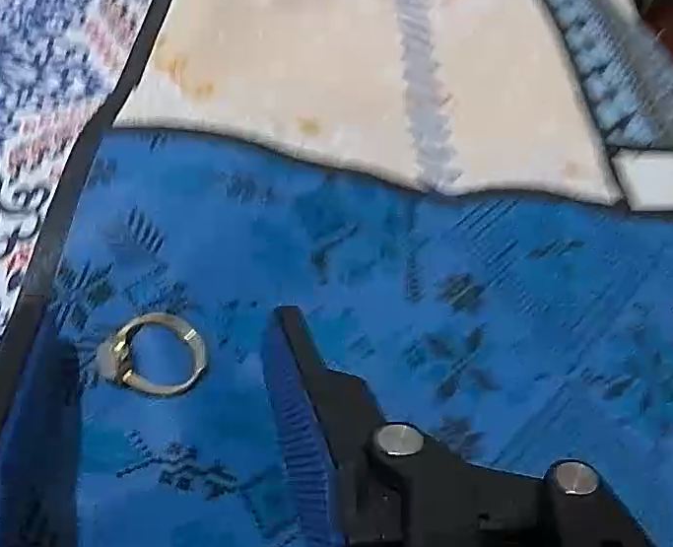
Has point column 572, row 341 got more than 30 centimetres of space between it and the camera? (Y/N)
N
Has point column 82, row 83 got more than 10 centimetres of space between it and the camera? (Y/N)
Y
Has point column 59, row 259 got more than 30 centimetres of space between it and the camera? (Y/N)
N
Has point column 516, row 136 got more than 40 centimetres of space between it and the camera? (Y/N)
N
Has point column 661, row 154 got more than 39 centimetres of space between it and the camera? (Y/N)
N
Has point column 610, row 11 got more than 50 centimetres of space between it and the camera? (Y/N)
N
